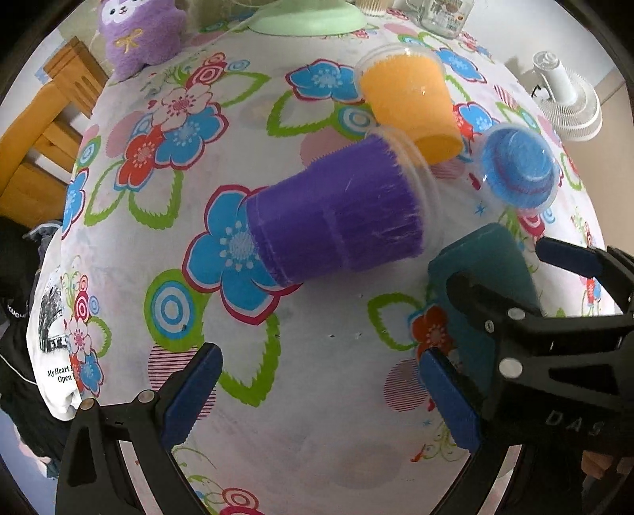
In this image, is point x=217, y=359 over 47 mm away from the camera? Yes.
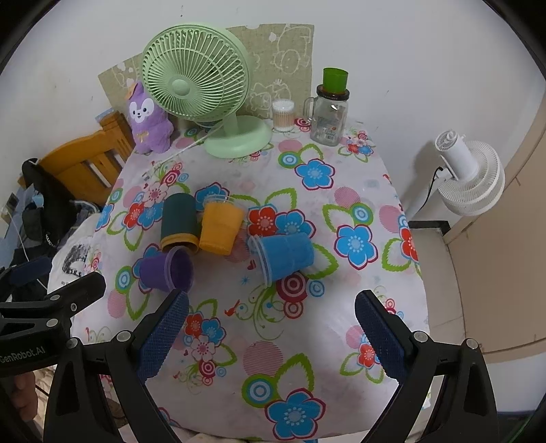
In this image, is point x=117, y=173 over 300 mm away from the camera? Yes.
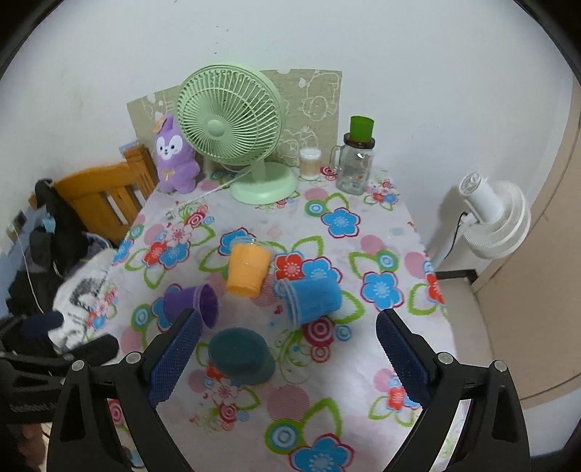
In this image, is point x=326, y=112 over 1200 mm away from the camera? No.
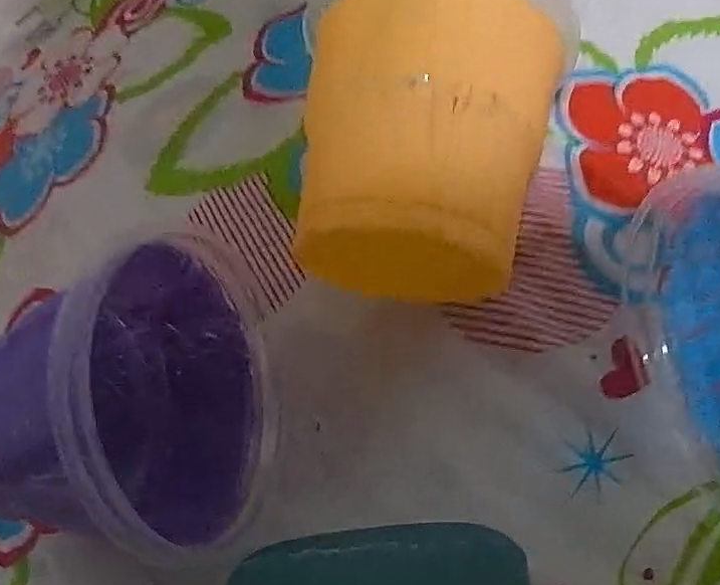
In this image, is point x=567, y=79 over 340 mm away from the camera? No.
